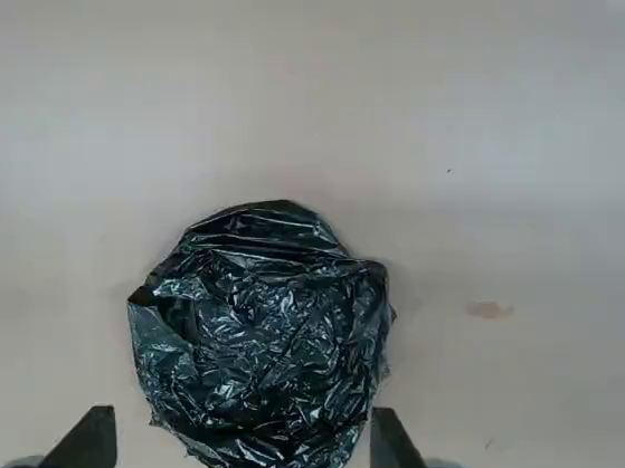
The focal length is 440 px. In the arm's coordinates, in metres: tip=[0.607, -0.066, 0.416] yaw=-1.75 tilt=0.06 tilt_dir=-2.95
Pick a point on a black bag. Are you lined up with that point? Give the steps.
Black bag: at (262, 346)
Spot straight below the gripper: (260, 260)
Gap right in the image ≈ 0.000 m
Gap up in the image ≈ -0.120 m
Image right, in the arm's axes = (cos(yaw), sin(yaw)) = (cos(-1.75), sin(-1.75)) = (-0.178, -0.984)
Image up, in the arm's axes = (-sin(yaw), cos(yaw)) = (0.984, -0.178)
Move = gap right × image right + gap up × image up = 0.000 × (-0.178, -0.984) + (-0.120) × (0.984, -0.178) = (-0.118, 0.021) m
Target = tip + move = (0.607, -0.066) + (-0.118, 0.021) = (0.489, -0.045) m
Distance to move = √((-0.118)² + 0.021²) = 0.120 m
Lined up (within 0.02 m)? 0.120 ≥ 0.02, so no
